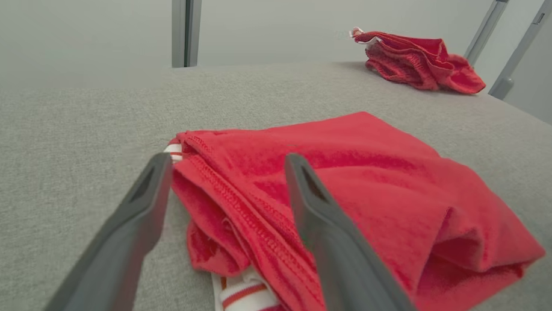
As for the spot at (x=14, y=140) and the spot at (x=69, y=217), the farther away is the spot at (x=14, y=140).
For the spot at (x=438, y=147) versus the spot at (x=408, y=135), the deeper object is the spot at (x=438, y=147).
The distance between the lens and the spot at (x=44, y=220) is 15.9cm.
